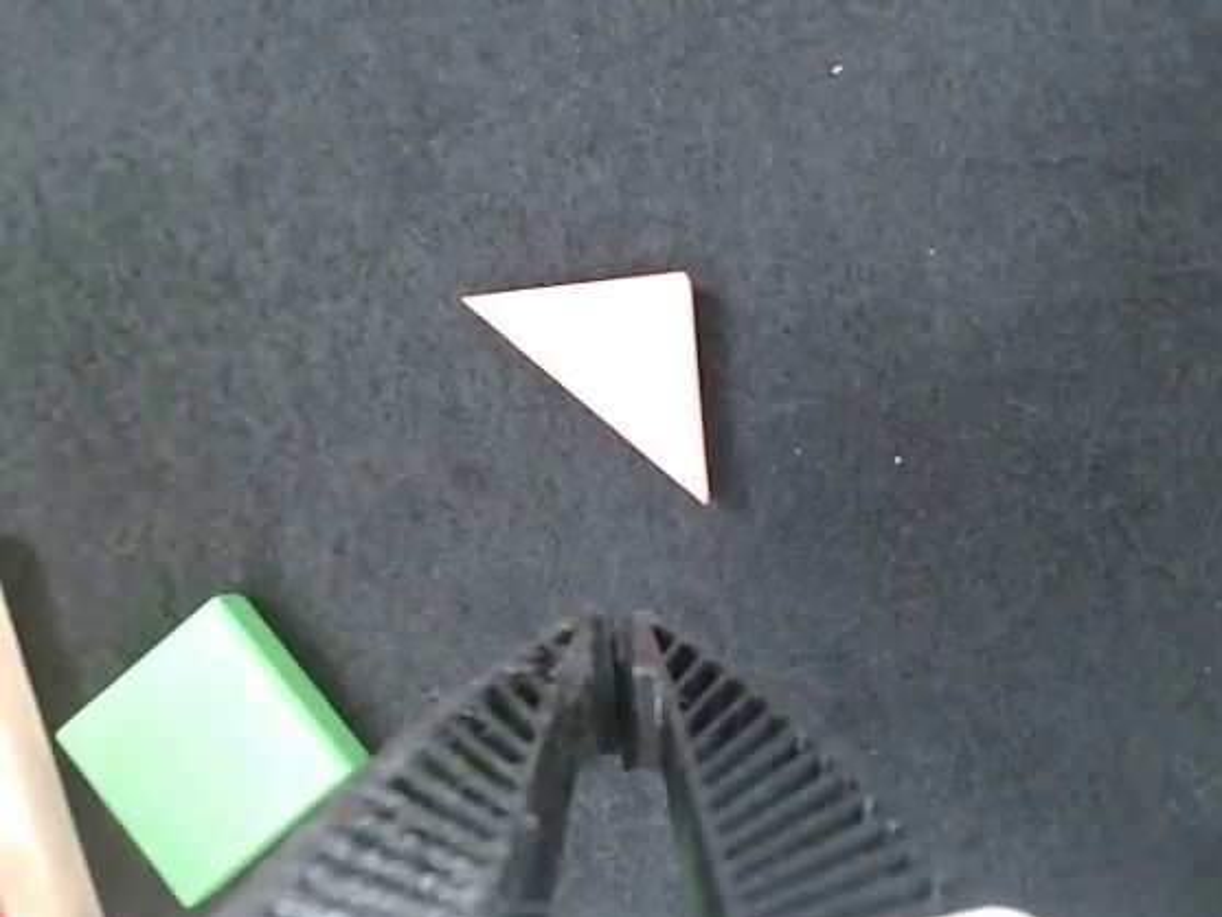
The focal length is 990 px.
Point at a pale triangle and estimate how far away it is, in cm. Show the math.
Pixel: (617, 374)
Opposite edges: (583, 402), (689, 276)
Size in the image = √((689 - 583)² + (402 - 276)²) = 165 px
True size ≈ 2.7 cm
Depth = focal length · true size / size in the image = 990 · 2.7 / 165 = 16.2 cm
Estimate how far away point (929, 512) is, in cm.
15.9
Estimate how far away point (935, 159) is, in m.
0.159
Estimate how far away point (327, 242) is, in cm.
16.7
